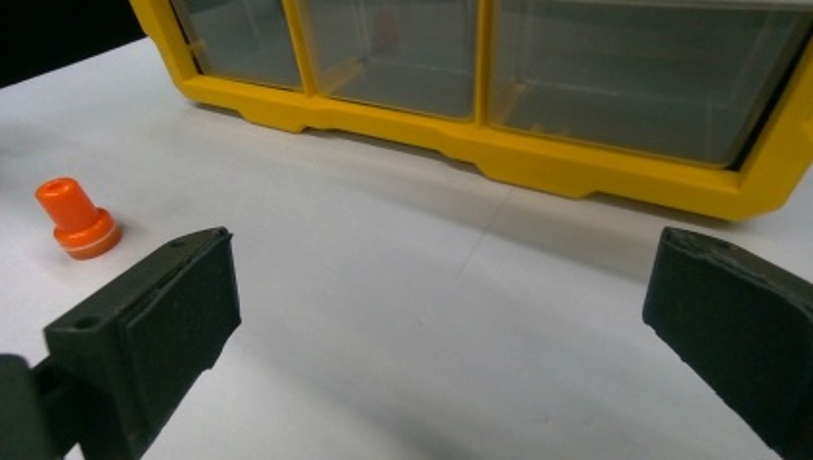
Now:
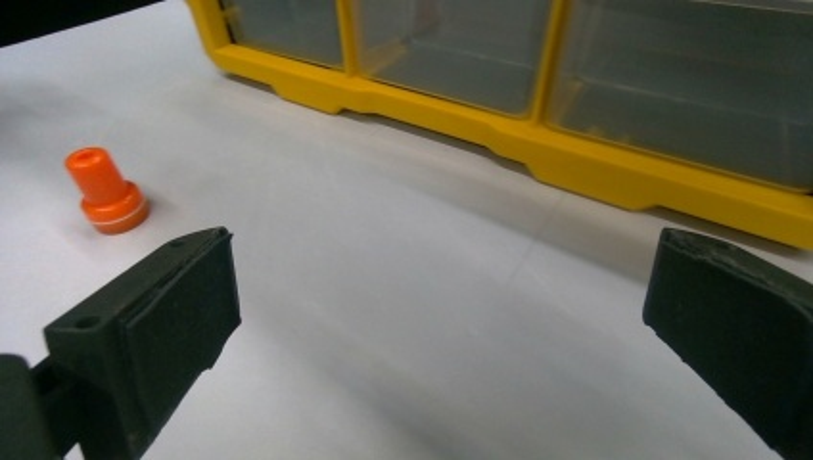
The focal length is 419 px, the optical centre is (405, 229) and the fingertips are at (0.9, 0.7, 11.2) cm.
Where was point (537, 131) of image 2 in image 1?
[482, 132]
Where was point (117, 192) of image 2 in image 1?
[89, 218]
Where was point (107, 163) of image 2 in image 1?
[77, 192]
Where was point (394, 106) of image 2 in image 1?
[351, 120]
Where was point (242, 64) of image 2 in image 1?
[209, 92]
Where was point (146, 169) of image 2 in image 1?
[117, 196]
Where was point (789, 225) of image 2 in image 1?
[712, 198]
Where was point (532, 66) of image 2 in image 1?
[470, 72]
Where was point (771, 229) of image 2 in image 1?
[700, 204]
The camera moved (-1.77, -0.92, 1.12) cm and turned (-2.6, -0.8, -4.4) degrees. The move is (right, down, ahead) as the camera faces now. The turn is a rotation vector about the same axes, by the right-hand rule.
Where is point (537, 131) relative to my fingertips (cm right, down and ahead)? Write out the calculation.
Same point in image 1: (482, 132)
Lens distortion: small
Without the rotation = (482, 132) rotated by (2.6, 0.8, 4.4) degrees = (497, 118)
Parallax in x = 497 − 537 = -40 px
Pixels from centre = 497 − 405 = 92 px
Depth = (focal length × move right − pixels from centre × move ahead) / parallax = (419 × (-1.77) − 92 × 1.12) / (-40) = (-741.63 − 103.04) / (-40) = -844.67 / (-40) = 21.1 cm
Right of the camera = (x − centre x) × depth / focal length = (537 − 405) × 21.1 / 419 = 6.6 cm
Down from the camera = (y − centre y) × depth / focal length = (131 − 229) × 21.1 / 419 = -4.9 cm
From the fingertips = (right, down, depth) − fingertips = (6.6, -4.9, 21.1) − (0.9, 0.7, 11.2) = (5.7, -5.6, 9.9) cm
If I closed now, would that point be between the fingertips? no
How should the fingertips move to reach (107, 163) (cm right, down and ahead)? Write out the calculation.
Same point in image 1: (77, 192)
Lens distortion: small, but the shift is too small to rely on once the turn is undone
Depth ≈ 18.8 cm
Right of the camera ≈ -13.6 cm
Down from the camera ≈ -3.0 cm
From the fingertips = (right, down, depth) − fingertips = (-13.6, -3.0, 18.8) − (0.9, 0.7, 11.2) = (-14.5, -3.7, 7.6) cm
If I closed now, would that point be between the fingertips? no
